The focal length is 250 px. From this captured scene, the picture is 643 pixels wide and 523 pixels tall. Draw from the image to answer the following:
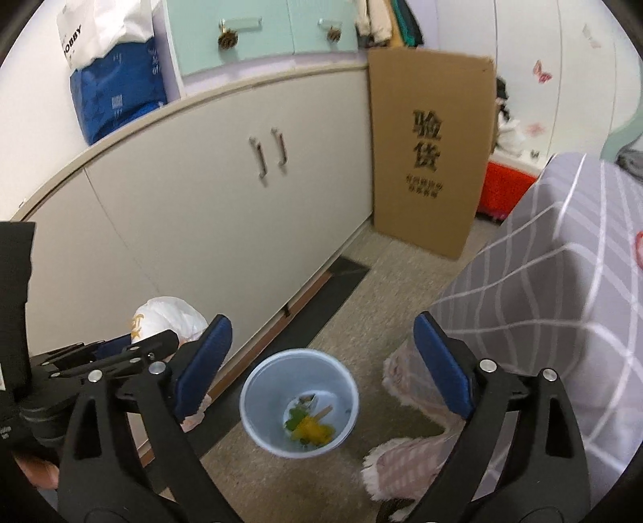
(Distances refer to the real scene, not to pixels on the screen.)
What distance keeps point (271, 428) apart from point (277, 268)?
0.467 meters

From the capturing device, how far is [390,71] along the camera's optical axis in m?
0.661

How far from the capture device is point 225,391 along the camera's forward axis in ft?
2.287

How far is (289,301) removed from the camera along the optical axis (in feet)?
2.866

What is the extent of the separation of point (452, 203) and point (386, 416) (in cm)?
77.4

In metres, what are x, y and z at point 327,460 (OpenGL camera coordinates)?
(0.013, -0.593, -0.502)

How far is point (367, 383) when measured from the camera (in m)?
0.671

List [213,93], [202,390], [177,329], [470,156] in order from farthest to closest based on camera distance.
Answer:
[470,156]
[213,93]
[177,329]
[202,390]

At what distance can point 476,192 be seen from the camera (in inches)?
29.95

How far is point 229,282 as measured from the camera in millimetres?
601

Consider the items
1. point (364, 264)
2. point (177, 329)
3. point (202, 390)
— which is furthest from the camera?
point (364, 264)

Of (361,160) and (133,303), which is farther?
(361,160)

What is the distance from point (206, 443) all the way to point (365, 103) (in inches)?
51.14

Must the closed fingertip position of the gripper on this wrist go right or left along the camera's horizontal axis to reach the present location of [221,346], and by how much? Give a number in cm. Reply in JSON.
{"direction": "left", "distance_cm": 4.4}

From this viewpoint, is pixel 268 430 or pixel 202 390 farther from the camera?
pixel 268 430

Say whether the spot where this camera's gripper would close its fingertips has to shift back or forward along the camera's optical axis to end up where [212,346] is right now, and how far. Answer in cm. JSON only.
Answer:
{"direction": "back", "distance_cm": 4.3}

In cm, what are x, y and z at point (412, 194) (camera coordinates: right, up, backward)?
(35.9, 21.5, -93.1)

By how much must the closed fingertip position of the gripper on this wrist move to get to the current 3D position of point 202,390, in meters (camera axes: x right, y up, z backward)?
(-0.044, -0.015, 0.059)

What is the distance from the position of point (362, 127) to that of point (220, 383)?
40.56 inches

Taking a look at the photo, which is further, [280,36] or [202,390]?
[280,36]

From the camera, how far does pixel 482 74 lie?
486 millimetres

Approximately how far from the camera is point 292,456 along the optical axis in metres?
0.341

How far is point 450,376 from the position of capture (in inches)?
2.69

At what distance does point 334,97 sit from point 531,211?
0.691 m

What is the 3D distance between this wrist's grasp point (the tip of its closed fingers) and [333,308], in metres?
0.791

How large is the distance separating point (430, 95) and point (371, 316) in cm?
79.0

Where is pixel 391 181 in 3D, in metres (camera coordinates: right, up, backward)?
(0.280, 0.271, -0.958)
